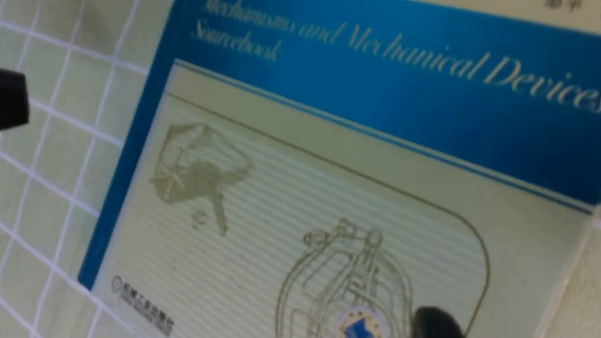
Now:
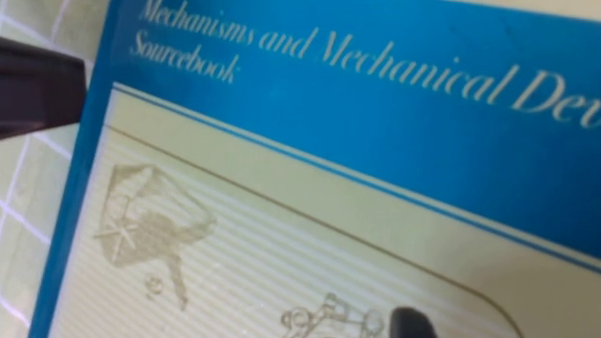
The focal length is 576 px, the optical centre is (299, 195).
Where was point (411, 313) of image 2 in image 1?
on the gripper
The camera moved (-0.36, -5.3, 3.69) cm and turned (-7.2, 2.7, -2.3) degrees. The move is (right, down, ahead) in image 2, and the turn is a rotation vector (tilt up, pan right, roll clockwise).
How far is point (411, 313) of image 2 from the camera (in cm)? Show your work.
In image 1: it moves with the camera, so can't triangulate
Depth ~ 11.2 cm
